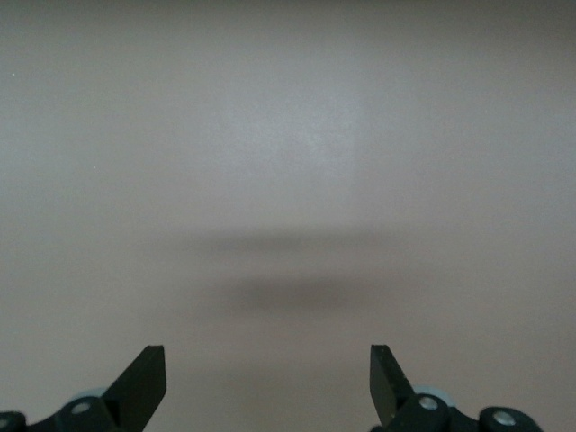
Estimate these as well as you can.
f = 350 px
Where along the depth axis is the surface at column 118, row 140, counting from the camera?
1: 50 centimetres
2: 94 centimetres
=> 1: 50 centimetres
Where along the depth axis is the surface at column 171, row 135, counting from the camera?
1: 71 centimetres
2: 50 centimetres
3: 100 centimetres
4: 142 centimetres
=> 2: 50 centimetres
Where along the depth axis is the surface at column 0, row 281, counting from the camera?
1: 31 centimetres
2: 90 centimetres
3: 53 centimetres
=> 3: 53 centimetres
Where along the depth axis is the surface at column 441, row 20, counting from the camera?
1: 195 centimetres
2: 48 centimetres
3: 122 centimetres
4: 76 centimetres
=> 2: 48 centimetres
Where along the depth axis is the surface at column 44, row 142, counting from the camera?
1: 51 centimetres
2: 25 centimetres
=> 1: 51 centimetres
